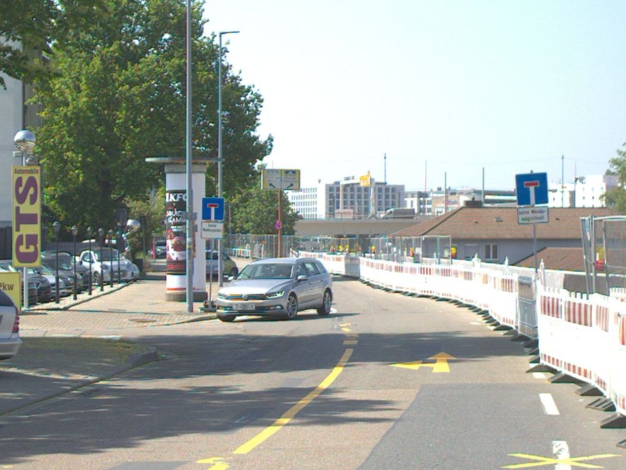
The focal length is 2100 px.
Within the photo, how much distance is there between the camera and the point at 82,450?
17.3m

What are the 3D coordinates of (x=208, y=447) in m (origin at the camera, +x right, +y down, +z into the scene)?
(-0.86, 1.74, 17.22)

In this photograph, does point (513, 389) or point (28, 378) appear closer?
point (513, 389)

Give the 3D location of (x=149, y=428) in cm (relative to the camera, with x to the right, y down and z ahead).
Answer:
(-152, 178, 1940)

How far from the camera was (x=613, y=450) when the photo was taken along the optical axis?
16.8 metres

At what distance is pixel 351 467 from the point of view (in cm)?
1509

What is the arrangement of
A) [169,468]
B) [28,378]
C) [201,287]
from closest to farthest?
1. [169,468]
2. [28,378]
3. [201,287]

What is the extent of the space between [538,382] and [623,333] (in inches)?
164

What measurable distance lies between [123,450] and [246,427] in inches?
87.8

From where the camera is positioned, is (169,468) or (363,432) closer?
(169,468)

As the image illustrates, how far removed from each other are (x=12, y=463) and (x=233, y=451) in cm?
180

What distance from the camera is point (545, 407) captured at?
2120 cm

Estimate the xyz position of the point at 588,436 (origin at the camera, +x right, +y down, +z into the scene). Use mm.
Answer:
(2376, 1725, 18176)

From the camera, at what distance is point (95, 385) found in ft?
86.9

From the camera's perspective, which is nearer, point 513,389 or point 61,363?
point 513,389

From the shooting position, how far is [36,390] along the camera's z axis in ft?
81.3

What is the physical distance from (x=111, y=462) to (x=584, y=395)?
27.6 feet

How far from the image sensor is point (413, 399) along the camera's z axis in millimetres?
22453

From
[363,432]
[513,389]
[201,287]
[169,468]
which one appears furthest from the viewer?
[201,287]

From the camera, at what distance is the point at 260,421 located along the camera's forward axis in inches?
780

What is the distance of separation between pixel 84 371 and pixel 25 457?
1182cm

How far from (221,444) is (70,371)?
1092cm

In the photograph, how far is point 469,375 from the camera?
1066 inches
